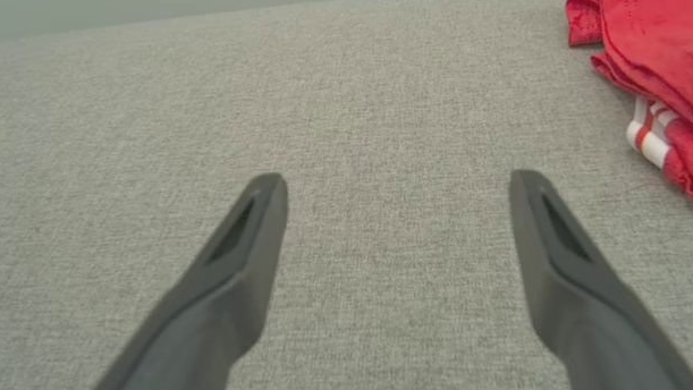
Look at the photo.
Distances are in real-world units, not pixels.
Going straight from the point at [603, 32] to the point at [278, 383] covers 21.6 cm.
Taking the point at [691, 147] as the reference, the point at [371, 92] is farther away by 8.9 cm.
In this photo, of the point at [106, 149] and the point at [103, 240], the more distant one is the point at [106, 149].
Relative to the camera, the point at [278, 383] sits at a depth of 18.1 cm.
